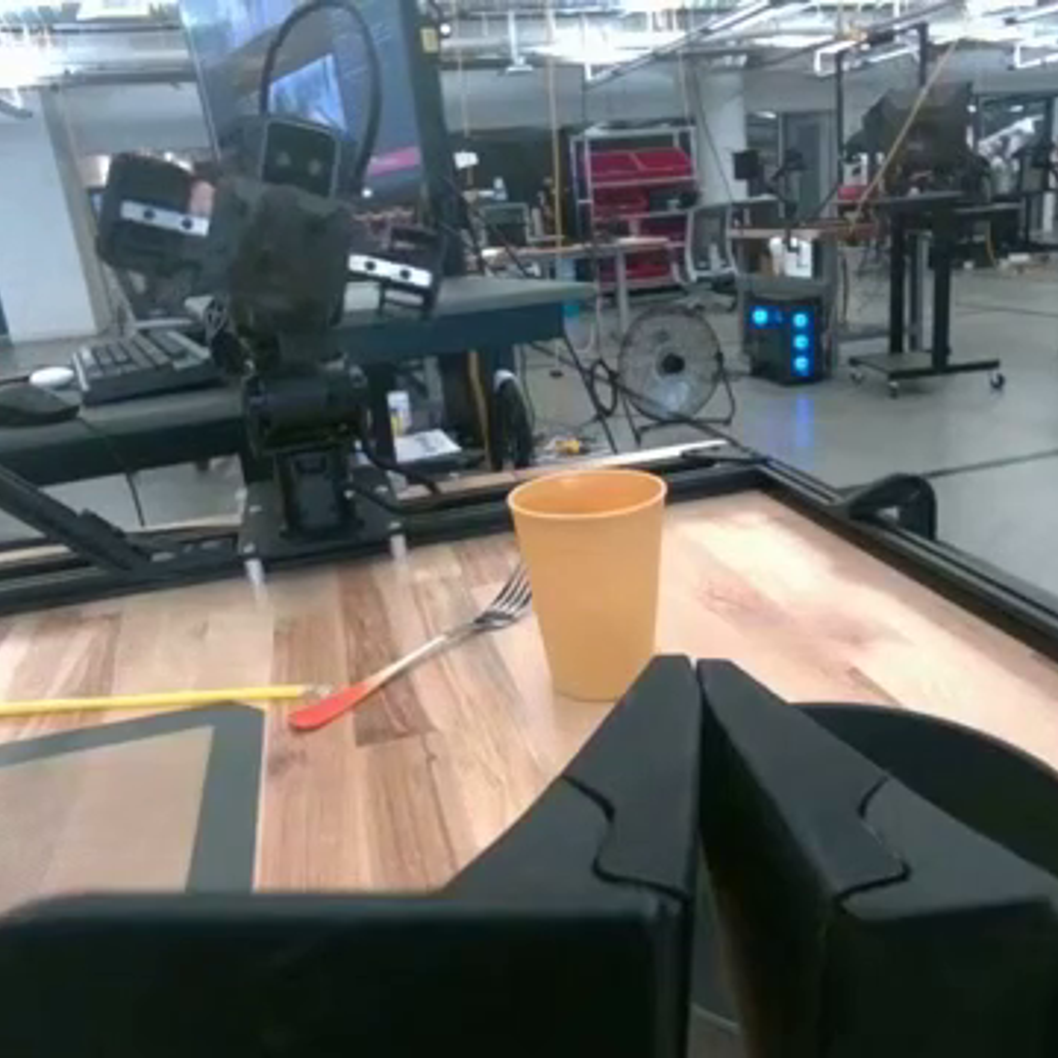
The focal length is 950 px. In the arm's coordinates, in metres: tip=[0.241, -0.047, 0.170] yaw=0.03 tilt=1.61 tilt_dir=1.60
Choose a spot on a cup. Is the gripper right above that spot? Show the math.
Cup: pixel (589, 577)
Where the gripper would land: below the image
Gap right in the image ≈ -0.029 m
Gap up in the image ≈ 0.347 m
Image right, in the arm's axes = (cos(yaw), sin(yaw)) = (cos(0.03), sin(0.03)) = (1.000, 0.030)
Image up, in the arm's axes = (-sin(yaw), cos(yaw)) = (-0.030, 1.000)
Move = gap right * image right + gap up * image up = -0.029 * (1.000, 0.030) + 0.347 * (-0.030, 1.000) = (-0.039, 0.346) m
Goal = tip + move = (0.241, -0.047) + (-0.039, 0.346) = (0.202, 0.299) m
Length of the move = sqrt((-0.039)^2 + 0.346^2) = 0.348 m
Lined up (within 0.02 m)? 0.348 >= 0.02, so no
